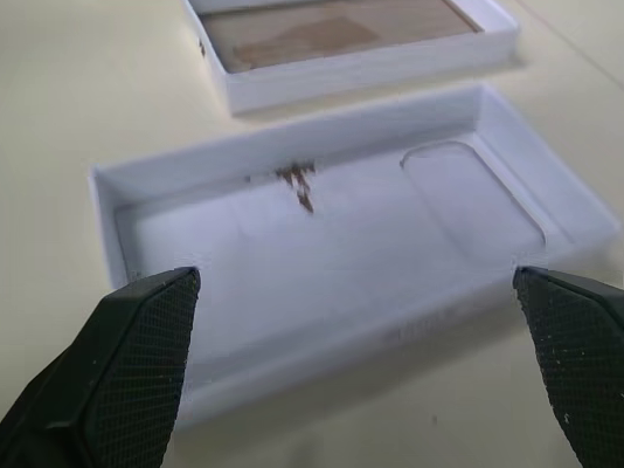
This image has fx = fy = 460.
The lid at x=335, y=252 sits nineteen centimetres from the camera.
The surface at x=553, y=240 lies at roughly twenty centimetres from the camera.
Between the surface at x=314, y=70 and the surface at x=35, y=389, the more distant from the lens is the surface at x=314, y=70.
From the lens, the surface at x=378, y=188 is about twenty-one centimetres away.
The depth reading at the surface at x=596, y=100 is twenty-six centimetres.
